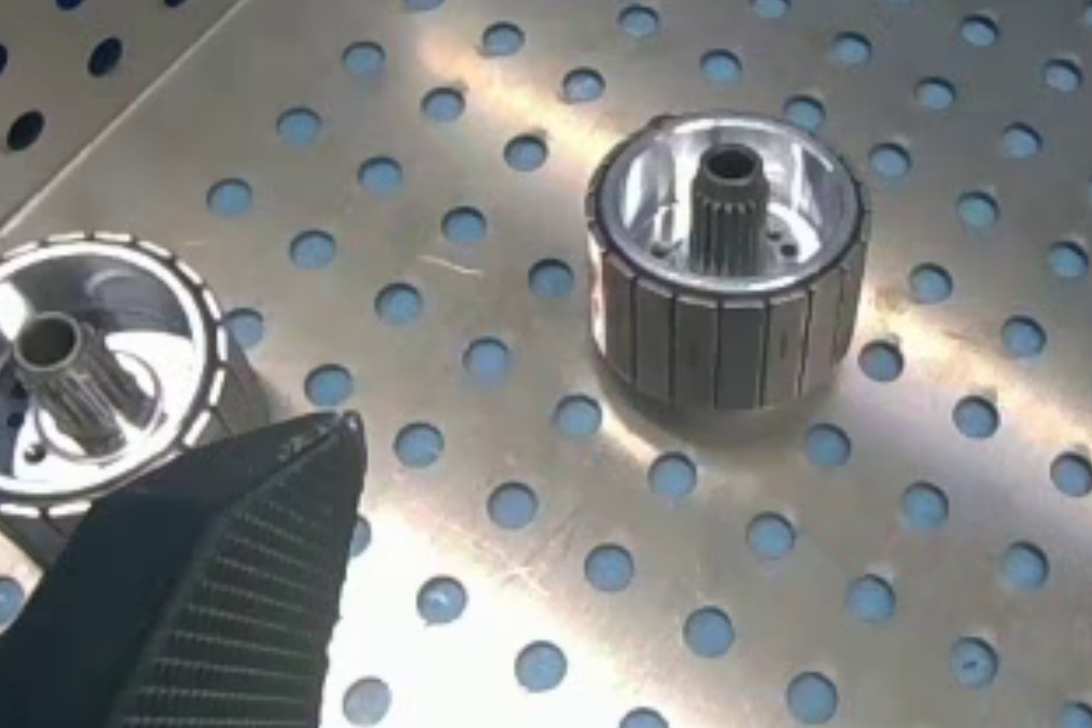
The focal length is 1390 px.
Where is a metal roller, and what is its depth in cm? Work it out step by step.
Position in the image: (722, 211)
Edges: (726, 113), (726, 407)
Size in the image = 407 − 113 = 294 px
Physical size ≈ 4.4 cm
Depth = focal length × physical size / size in the image = 1390 × 4.4 / 294 = 20.8 cm
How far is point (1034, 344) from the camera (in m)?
0.220
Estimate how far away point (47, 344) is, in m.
0.176
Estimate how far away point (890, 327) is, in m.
0.217
